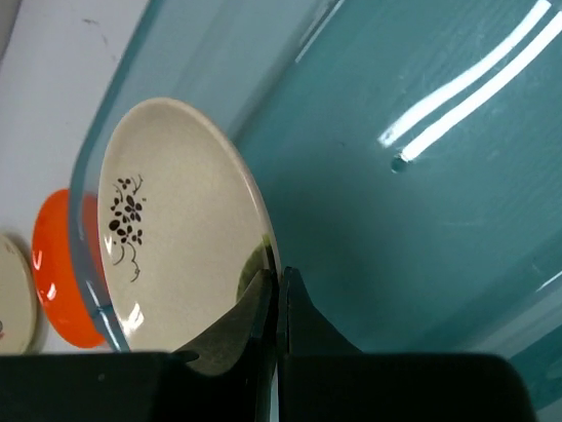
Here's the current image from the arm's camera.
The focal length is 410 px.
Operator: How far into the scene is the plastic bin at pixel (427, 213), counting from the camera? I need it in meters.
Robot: Close to 0.213 m.
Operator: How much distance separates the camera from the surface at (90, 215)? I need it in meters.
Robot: The surface at (90, 215) sits about 0.253 m away.
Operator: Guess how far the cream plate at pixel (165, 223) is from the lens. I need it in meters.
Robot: 0.184 m, roughly.
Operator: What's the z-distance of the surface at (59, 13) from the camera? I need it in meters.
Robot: About 0.400 m.
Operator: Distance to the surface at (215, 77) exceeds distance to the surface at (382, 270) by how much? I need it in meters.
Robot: 0.063 m behind.
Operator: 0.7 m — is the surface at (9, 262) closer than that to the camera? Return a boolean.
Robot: true
